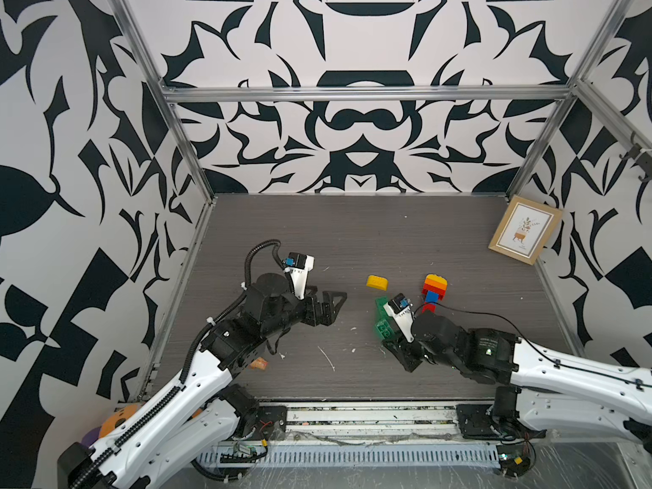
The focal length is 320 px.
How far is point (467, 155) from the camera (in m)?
1.147
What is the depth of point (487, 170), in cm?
118.8
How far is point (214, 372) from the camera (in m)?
0.491
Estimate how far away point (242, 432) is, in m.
0.667
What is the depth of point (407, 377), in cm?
82.5
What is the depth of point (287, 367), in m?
0.843
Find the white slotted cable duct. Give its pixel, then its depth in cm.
(466, 454), 72.2 cm
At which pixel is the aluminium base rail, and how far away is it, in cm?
(307, 422), 76.6 cm
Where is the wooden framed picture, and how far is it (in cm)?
(526, 226), 100.9 cm
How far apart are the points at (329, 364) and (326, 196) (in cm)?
63.5
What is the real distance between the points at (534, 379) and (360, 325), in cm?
48.6
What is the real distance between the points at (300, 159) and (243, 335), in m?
0.744
